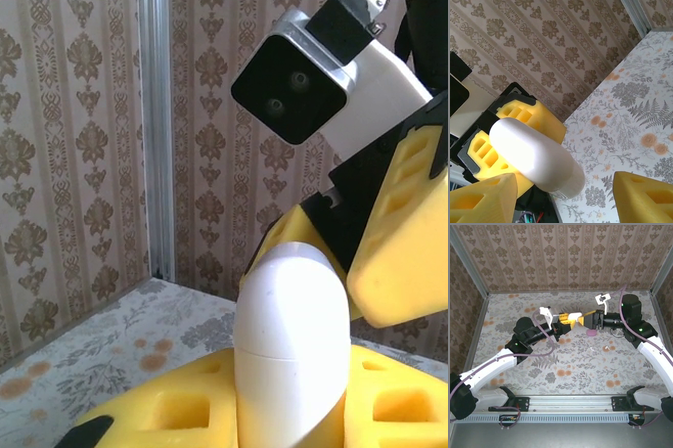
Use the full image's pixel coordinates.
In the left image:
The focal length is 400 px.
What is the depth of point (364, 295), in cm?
9.6
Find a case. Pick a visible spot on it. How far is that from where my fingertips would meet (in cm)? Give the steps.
Where the fingertips would meet: at (289, 368), depth ≈ 9.4 cm
Case: at (291, 350), depth ≈ 6.3 cm
Ahead = object depth - fingertip depth = 6.3 - 9.4 = -3.1 cm
Right of the fingertips ≈ 0.0 cm
Down from the fingertips ≈ -1.4 cm
Distance = √(ahead² + right² + down²) = √((-3.1)² + 0.0² + (-1.4)²) = 3.4 cm
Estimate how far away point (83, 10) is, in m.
0.615
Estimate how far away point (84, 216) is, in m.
0.697
